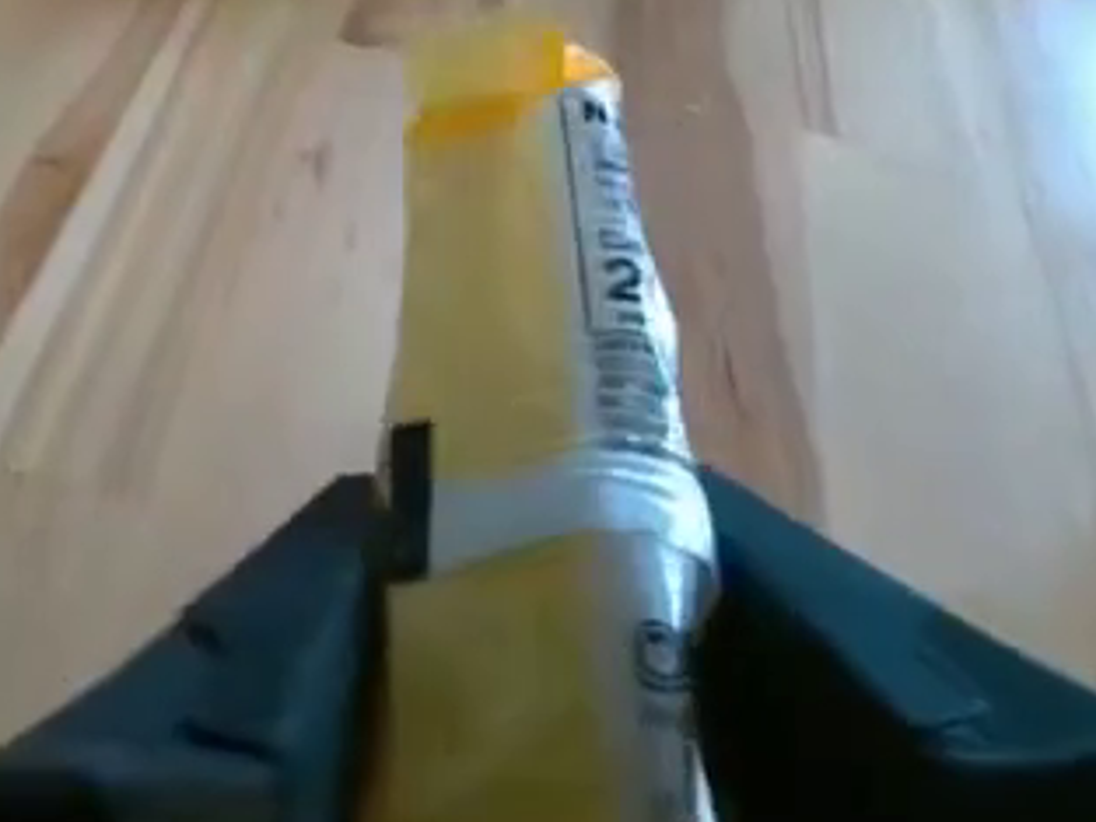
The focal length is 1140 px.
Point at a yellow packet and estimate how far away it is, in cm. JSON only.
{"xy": [548, 813], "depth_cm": 7.9}
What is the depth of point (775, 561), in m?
0.08
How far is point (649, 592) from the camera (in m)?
0.08
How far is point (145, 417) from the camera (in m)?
0.23
